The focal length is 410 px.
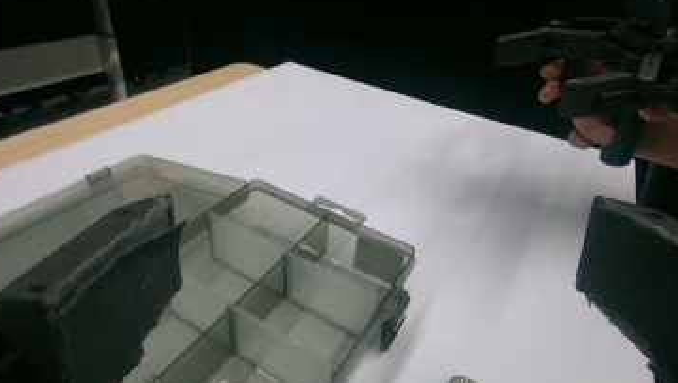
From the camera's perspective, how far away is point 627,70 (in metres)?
0.269

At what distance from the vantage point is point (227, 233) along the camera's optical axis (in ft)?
0.864

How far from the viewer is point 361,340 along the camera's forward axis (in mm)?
199

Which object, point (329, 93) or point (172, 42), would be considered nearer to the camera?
point (329, 93)

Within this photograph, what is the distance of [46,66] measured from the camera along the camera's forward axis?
157.9cm

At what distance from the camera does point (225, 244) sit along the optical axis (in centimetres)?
27.1

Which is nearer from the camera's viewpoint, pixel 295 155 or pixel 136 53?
pixel 295 155

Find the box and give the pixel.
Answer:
[254,276]

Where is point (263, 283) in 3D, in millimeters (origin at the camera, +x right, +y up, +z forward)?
(-42, -51, 227)

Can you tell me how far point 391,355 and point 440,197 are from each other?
17.9cm

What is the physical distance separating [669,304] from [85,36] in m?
2.033

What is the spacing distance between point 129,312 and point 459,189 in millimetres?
360

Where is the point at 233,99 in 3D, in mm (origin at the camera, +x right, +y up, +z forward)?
(-133, 116, 511)

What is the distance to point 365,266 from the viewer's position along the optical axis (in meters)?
0.281

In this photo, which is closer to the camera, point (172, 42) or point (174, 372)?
point (174, 372)

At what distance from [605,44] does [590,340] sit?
0.209 meters

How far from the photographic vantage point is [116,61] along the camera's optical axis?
1.639m

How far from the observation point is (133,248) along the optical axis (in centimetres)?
6.6
